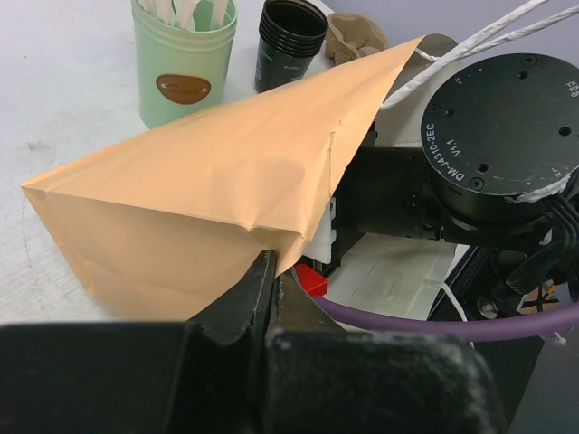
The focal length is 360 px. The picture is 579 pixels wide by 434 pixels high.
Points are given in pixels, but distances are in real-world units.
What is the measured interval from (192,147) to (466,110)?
130 mm

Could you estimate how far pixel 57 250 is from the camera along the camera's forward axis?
350 millimetres

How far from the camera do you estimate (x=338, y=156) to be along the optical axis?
0.465ft

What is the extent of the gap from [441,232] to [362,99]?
0.298 ft

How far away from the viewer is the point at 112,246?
0.229m

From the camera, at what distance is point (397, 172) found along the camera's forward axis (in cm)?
20.1

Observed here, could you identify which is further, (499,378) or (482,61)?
(499,378)

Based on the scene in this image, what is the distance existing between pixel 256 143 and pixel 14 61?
0.465 m

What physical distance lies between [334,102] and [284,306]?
108 mm

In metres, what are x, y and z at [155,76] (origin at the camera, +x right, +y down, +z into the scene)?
(-0.142, -0.155, 0.379)

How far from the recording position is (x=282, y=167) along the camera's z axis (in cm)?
14.6

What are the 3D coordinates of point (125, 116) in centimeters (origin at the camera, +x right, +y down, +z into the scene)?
(-20.8, -13.5, 45.3)

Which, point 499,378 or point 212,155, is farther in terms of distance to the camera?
point 499,378

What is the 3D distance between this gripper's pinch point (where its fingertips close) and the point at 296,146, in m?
0.050

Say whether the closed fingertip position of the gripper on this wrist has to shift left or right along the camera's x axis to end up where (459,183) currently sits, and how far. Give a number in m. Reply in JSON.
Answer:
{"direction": "right", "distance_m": 0.068}

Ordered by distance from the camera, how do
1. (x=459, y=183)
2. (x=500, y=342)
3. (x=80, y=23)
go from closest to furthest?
(x=459, y=183) < (x=500, y=342) < (x=80, y=23)

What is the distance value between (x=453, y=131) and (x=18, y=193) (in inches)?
16.30

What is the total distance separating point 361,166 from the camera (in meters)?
0.211

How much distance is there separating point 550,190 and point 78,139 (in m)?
0.458

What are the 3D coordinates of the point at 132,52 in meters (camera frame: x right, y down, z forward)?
(-0.226, -0.245, 0.512)

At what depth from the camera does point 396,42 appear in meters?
0.734

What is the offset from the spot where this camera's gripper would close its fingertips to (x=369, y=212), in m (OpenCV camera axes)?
(0.054, -0.022, 0.063)

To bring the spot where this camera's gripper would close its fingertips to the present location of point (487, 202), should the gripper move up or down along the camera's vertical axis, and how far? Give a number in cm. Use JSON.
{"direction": "up", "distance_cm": 2.4}

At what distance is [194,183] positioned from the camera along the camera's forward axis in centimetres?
16.7

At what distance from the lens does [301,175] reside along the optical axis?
0.455 feet

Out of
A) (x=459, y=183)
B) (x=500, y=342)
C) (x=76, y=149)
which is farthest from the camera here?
(x=500, y=342)

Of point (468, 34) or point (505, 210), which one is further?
point (468, 34)
